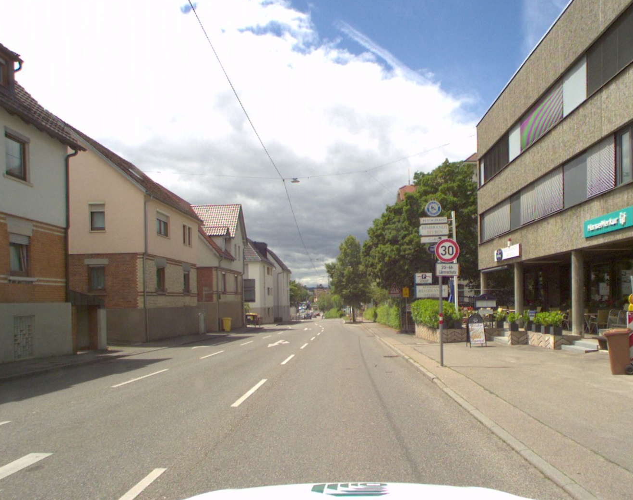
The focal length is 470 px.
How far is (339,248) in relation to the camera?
60.5 meters

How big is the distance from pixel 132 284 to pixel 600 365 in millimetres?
20554

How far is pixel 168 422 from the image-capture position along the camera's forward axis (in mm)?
6496

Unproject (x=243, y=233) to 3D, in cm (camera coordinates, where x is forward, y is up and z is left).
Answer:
(4623, 138, 692)

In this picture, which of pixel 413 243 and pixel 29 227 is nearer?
pixel 29 227

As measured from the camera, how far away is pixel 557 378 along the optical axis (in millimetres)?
8765

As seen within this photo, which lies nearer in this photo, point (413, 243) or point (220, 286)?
point (413, 243)

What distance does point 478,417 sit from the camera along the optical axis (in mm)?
6120

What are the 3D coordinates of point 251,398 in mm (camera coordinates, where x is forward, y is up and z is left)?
(8190, -2639, 1144)

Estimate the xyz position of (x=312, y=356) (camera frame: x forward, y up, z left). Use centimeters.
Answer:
(1584, -365, 12)

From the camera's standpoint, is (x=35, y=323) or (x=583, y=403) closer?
(x=583, y=403)

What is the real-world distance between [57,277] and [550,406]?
53.6ft

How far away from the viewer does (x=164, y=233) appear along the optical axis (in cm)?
2760

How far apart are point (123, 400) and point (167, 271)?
19417 millimetres

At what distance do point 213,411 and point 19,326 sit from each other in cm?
1085

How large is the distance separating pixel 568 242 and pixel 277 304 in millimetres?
62761

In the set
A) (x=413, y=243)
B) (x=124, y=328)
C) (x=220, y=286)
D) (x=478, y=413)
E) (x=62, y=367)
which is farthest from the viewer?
(x=220, y=286)

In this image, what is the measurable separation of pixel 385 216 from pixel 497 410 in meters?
24.6

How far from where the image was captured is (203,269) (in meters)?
37.4

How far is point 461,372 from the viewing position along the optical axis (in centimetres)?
1027

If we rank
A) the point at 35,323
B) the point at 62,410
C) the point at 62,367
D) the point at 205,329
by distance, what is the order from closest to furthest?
the point at 62,410 < the point at 62,367 < the point at 35,323 < the point at 205,329

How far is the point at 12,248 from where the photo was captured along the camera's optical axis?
50.8 feet

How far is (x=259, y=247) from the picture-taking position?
65.9 m
